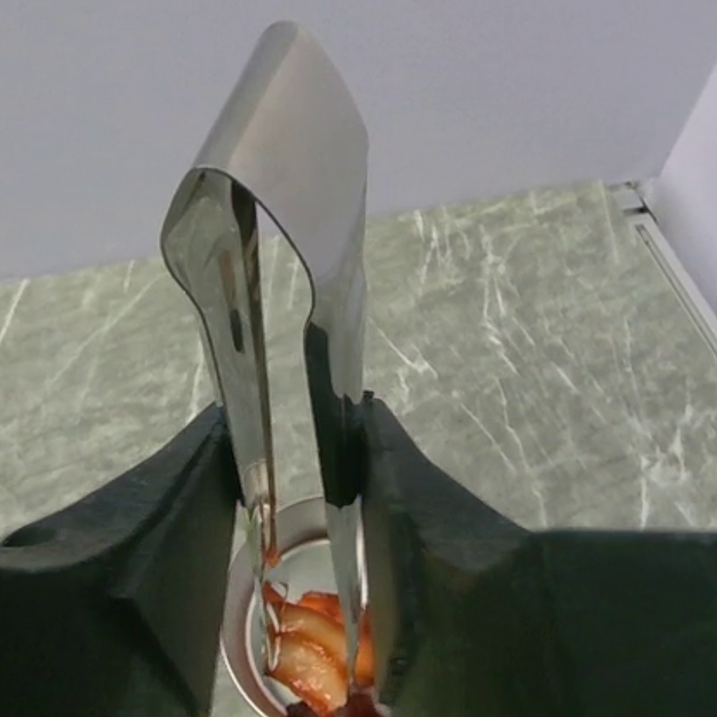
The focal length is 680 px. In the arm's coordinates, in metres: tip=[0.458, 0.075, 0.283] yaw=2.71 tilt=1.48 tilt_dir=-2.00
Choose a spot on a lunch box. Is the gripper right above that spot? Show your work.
Lunch box: at (243, 653)
Going straight down, the gripper lands at: (298, 413)
Error right in the image ≈ -0.040 m
Error up in the image ≈ -0.014 m
Image right, in the arm's axes = (cos(yaw), sin(yaw)) = (cos(2.71), sin(2.71)) = (-0.908, 0.418)
Image up, in the arm's axes = (-sin(yaw), cos(yaw)) = (-0.418, -0.908)
Move = error right × image right + error up × image up = -0.040 × (-0.908, 0.418) + (-0.014) × (-0.418, -0.908) = (0.042, -0.004) m
Target = tip + move = (0.458, 0.075) + (0.042, -0.004) = (0.500, 0.071) m
Length of the move = √(0.042² + (-0.004)²) = 0.042 m
Lined up (within 0.02 m)? 0.042 ≥ 0.02, so no
